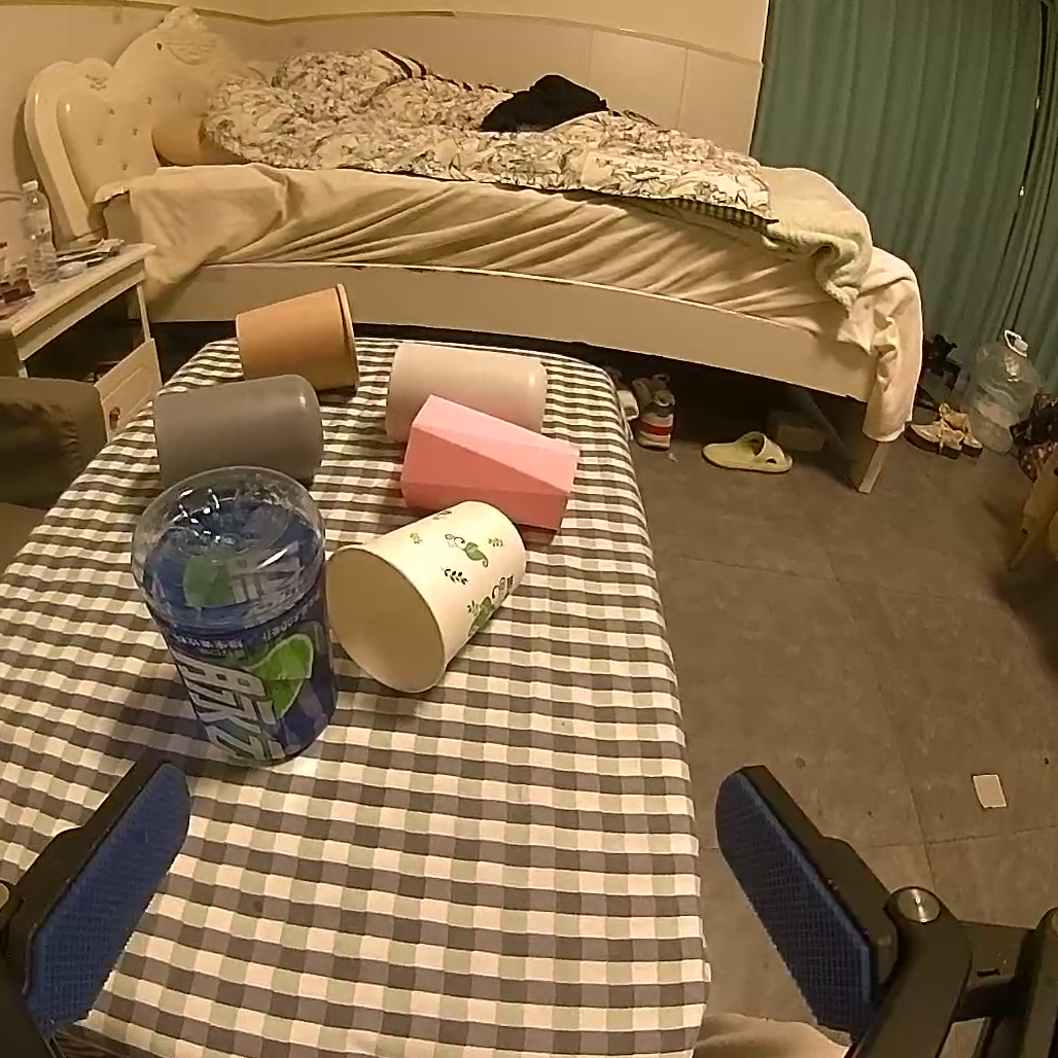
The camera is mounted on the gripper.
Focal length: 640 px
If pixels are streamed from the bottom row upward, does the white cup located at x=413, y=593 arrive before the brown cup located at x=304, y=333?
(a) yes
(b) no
(a)
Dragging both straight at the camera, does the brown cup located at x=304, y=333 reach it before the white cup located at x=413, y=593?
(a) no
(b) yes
(a)
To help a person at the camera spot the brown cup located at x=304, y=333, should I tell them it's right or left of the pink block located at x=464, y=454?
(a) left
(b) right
(a)
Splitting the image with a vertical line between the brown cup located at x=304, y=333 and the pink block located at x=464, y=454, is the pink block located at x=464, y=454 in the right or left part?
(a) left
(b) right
(b)
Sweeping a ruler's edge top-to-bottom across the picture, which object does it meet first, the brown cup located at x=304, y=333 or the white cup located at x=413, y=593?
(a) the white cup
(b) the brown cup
(b)
